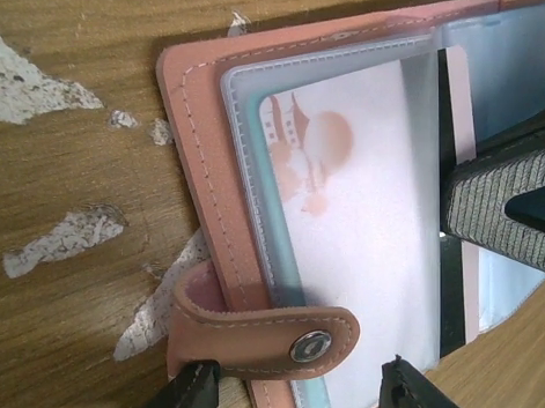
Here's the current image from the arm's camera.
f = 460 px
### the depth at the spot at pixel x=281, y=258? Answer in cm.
9.6 centimeters

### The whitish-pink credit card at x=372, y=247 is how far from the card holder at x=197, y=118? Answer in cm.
5.1 centimeters

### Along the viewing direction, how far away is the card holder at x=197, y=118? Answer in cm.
8.6 centimeters

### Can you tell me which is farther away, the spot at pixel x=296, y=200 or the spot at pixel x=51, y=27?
the spot at pixel x=296, y=200

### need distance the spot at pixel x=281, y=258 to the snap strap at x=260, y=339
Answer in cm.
1.7 centimeters

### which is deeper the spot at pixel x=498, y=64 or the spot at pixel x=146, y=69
the spot at pixel x=498, y=64

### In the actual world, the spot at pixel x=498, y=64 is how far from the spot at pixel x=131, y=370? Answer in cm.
12.2 centimeters

